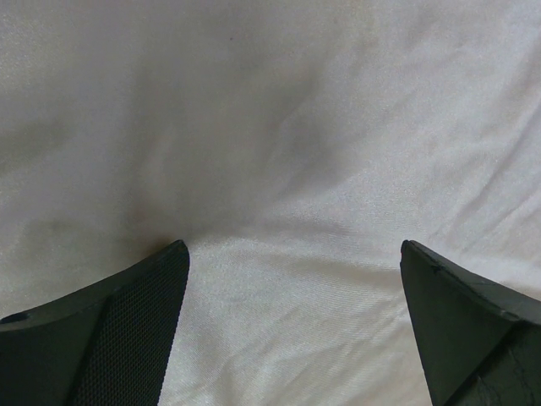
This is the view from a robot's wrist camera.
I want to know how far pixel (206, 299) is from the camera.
~6.6 inches
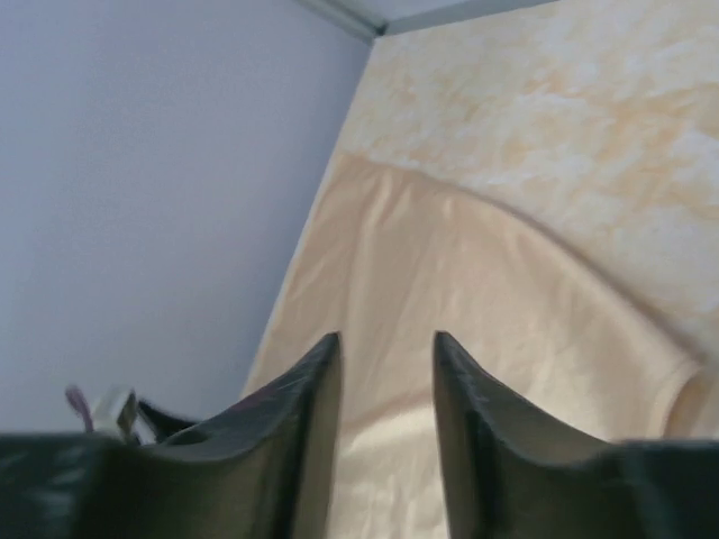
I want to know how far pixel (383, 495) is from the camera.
~14.6 inches
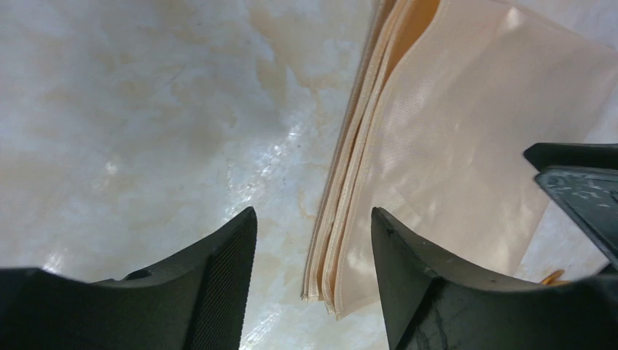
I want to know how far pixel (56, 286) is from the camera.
~1.5 inches
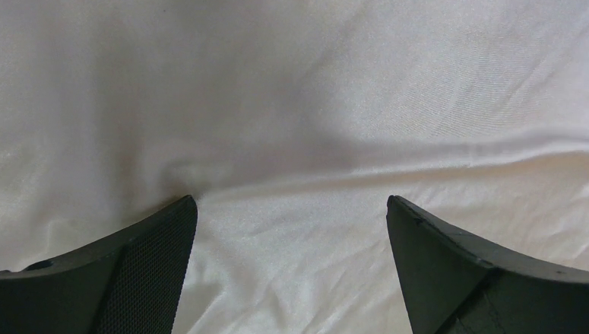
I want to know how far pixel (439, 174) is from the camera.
~8.2 inches
